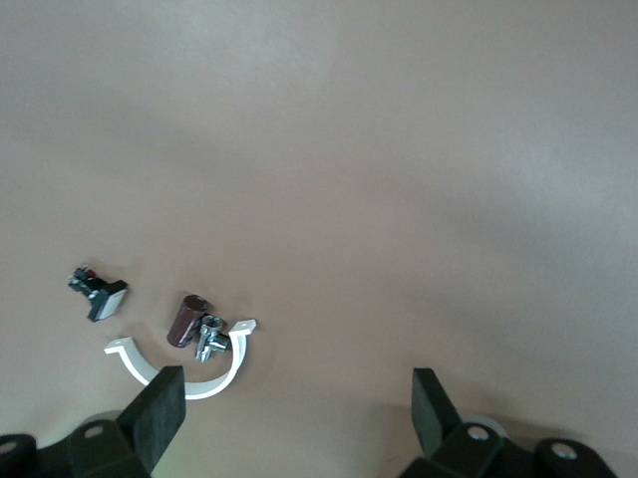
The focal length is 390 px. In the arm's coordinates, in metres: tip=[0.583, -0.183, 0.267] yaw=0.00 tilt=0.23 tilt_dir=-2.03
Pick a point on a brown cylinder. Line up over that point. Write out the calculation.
Brown cylinder: pixel (186, 319)
Where the gripper would land: (337, 228)
Error right in the picture ≈ -0.177 m
Error up in the picture ≈ -0.107 m
Picture right, in the arm's axes = (cos(yaw), sin(yaw)) = (cos(0.00), sin(0.00)) = (1.000, 0.000)
Picture up, in the arm's axes = (-sin(yaw), cos(yaw)) = (0.000, 1.000)
Move = error right × picture right + error up × picture up = -0.177 × (1.000, 0.000) + (-0.107) × (0.000, 1.000) = (-0.177, -0.107) m
New position = tip + move = (0.583, -0.183) + (-0.177, -0.107) = (0.406, -0.290) m
Distance to move = √((-0.177)² + (-0.107)²) = 0.207 m
Already lined up (within 0.02 m)? 0.207 ≥ 0.02, so no
